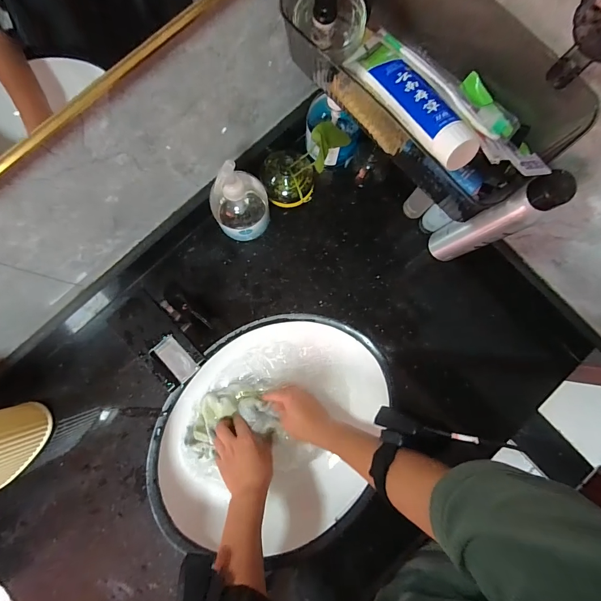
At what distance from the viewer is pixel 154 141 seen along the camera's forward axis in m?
0.379

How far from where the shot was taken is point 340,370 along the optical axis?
0.640 m

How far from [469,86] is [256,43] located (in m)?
0.230

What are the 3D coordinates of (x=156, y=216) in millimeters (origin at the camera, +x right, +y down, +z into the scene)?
(-205, -120, 490)

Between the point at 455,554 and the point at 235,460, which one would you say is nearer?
the point at 455,554

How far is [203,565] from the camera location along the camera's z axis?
0.395 metres

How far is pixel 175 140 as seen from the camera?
40.1 centimetres

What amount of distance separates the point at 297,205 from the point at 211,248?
0.156 m

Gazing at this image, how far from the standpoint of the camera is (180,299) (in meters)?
0.473

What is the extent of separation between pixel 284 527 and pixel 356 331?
35.1 centimetres

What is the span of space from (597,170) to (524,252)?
0.173m

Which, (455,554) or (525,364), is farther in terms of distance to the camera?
(525,364)

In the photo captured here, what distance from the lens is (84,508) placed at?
0.507 metres

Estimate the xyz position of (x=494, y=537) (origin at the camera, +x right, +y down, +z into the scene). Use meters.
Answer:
(0.170, 0.208, 0.306)

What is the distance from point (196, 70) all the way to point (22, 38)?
432 mm

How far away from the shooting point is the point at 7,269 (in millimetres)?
365

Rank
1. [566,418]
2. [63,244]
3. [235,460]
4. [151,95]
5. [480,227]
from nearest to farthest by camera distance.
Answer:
[151,95], [63,244], [480,227], [235,460], [566,418]

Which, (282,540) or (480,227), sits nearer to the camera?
(480,227)

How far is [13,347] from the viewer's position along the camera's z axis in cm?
46.2

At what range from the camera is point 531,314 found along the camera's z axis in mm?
550

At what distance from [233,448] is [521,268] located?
0.527 m

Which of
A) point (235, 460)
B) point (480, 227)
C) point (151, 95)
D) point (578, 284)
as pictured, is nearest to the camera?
point (151, 95)

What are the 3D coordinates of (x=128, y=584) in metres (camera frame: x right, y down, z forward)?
(-0.248, 0.409, 0.496)
